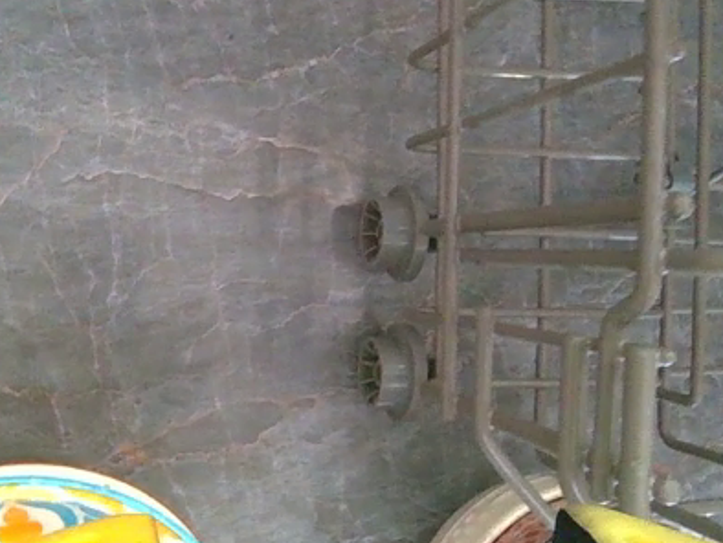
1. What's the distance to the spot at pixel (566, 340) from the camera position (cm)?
15.7 cm
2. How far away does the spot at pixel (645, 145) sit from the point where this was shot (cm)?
13.7 cm
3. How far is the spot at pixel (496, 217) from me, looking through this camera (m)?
0.192 m
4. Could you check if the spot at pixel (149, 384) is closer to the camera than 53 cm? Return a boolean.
True
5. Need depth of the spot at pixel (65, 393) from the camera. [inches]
9.7 in
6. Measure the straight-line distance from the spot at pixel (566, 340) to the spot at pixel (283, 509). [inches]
6.2 in
